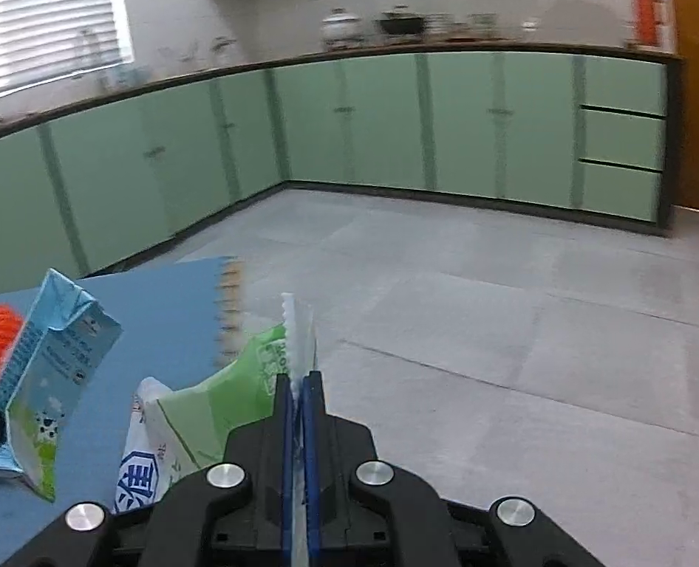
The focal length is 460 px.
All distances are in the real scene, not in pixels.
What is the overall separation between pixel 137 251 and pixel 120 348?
1611 mm

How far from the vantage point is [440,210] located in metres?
2.12

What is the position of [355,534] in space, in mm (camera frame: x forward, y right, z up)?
(70, 2, -43)

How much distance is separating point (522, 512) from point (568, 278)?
5.125 feet

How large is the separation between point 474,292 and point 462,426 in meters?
0.58

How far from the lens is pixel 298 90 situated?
2.30 m

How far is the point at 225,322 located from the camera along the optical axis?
446mm

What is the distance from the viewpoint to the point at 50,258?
151.2 cm

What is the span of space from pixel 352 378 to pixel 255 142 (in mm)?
1682

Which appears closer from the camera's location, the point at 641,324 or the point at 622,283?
the point at 641,324

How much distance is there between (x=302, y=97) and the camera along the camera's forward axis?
2310mm

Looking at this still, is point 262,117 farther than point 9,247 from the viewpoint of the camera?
Yes

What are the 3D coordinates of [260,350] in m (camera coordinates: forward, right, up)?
(0.138, -0.027, -0.021)

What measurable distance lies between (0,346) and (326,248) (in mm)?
1574

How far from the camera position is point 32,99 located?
167.5 cm

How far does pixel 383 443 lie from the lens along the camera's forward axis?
0.93 m

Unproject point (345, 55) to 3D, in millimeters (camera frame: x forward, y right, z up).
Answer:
(2061, 3, 1136)

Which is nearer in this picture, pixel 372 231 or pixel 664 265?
pixel 664 265

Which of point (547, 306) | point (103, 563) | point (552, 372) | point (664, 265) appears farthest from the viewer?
point (664, 265)

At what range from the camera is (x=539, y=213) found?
6.336ft

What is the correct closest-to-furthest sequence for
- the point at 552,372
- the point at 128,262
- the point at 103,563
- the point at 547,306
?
the point at 103,563 < the point at 552,372 < the point at 547,306 < the point at 128,262

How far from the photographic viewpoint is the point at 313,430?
0.10 meters

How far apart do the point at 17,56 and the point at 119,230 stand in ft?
3.53
